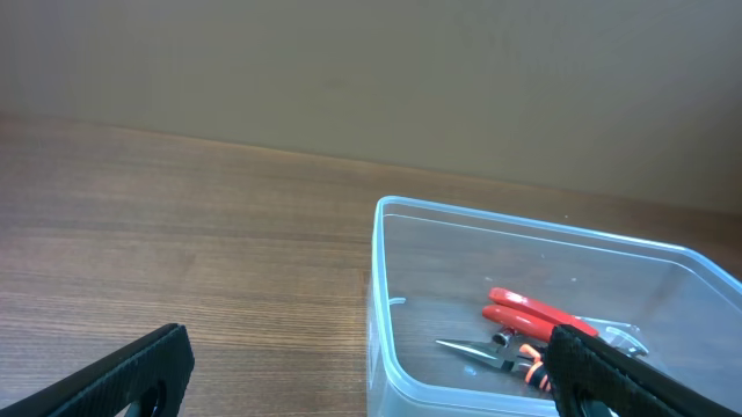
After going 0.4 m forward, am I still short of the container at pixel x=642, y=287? No.
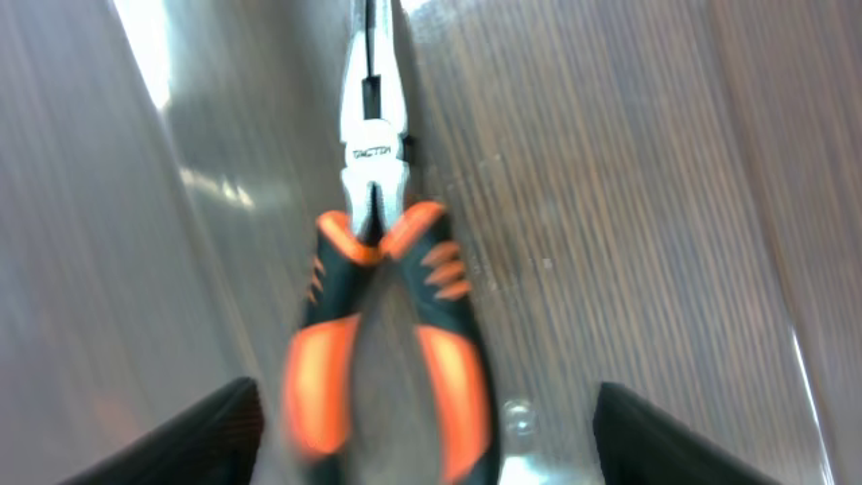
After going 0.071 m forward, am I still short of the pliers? No.
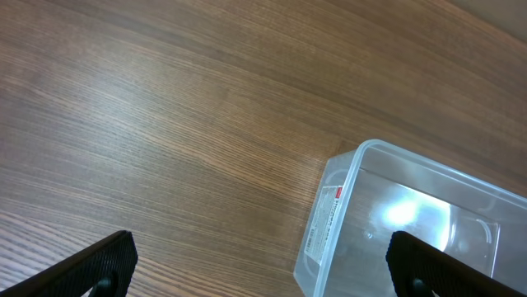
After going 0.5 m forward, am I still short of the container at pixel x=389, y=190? No.
